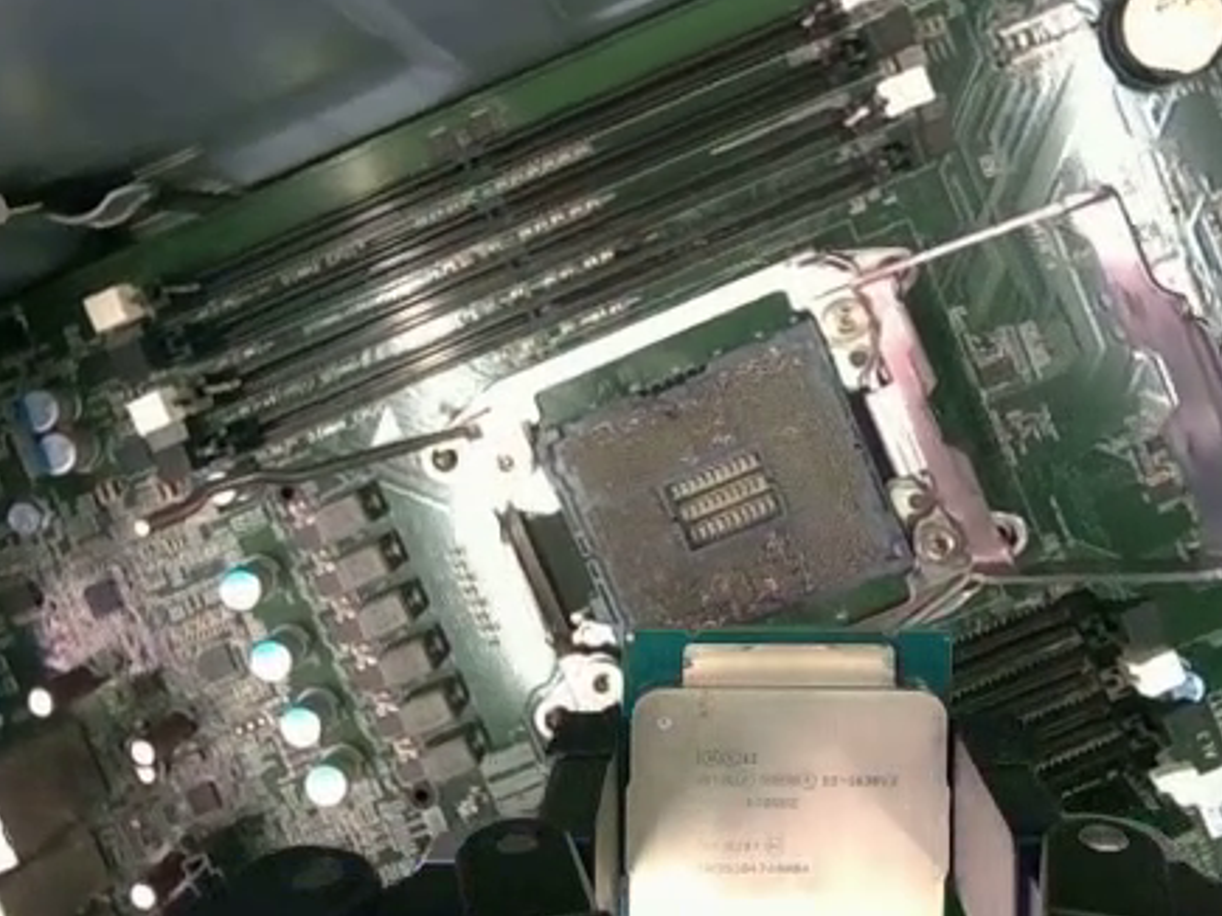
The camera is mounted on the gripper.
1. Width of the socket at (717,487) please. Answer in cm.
5.7 cm.
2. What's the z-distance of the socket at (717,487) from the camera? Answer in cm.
21.6 cm.
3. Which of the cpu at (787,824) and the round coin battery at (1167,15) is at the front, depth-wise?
The cpu.
